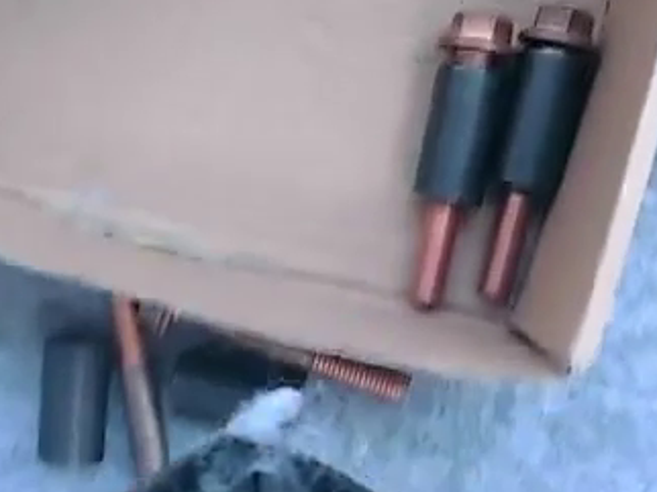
Estimate the distance that separates the surface at <309, 137> and the surface at <66, 45>.
~72 millimeters

Estimate the distance that separates the surface at <286, 62> and the surface at <382, 158>.
~37 millimeters

Estimate the distance that separates the surface at <239, 335> and the surface at <447, 33>.
~99 millimeters

distance camera the surface at <239, 335>
~257 millimeters

